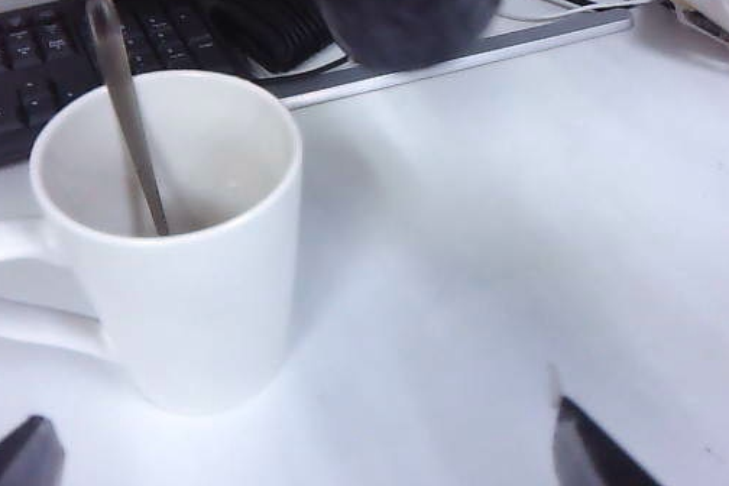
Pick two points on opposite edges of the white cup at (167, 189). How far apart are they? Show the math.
Real size: about 12.0 cm
Endpoints: (97, 355), (216, 74)
Size in pixels = sqrt((216 - 97)^2 + (355 - 74)^2) = 305 px
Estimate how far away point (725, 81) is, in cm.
47.3
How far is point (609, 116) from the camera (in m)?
0.436
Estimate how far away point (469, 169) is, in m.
0.393
